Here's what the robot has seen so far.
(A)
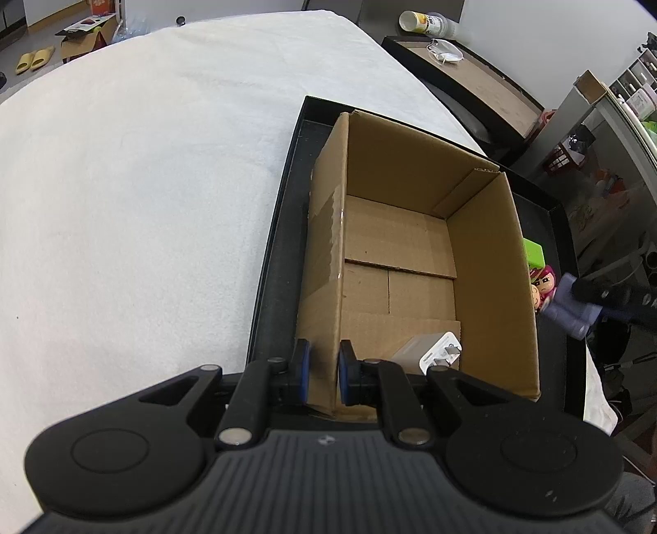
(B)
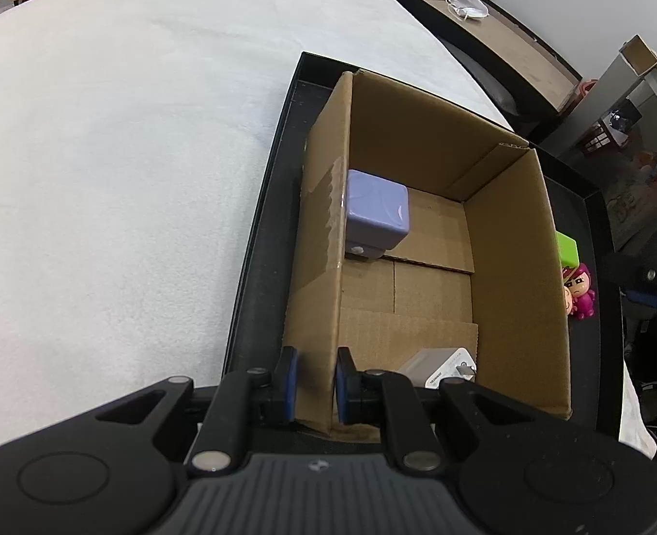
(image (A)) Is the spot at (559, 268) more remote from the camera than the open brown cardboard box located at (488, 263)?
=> yes
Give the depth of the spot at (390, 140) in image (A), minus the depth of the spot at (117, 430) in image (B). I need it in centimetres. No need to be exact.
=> 15 centimeters
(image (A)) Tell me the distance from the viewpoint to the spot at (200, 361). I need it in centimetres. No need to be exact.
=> about 20 centimeters
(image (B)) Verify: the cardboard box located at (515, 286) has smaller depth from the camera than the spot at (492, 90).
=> yes
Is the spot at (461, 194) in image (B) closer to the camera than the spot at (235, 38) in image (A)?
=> yes
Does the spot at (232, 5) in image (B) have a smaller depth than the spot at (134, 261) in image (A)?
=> no
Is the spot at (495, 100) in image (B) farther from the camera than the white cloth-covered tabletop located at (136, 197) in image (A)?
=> yes
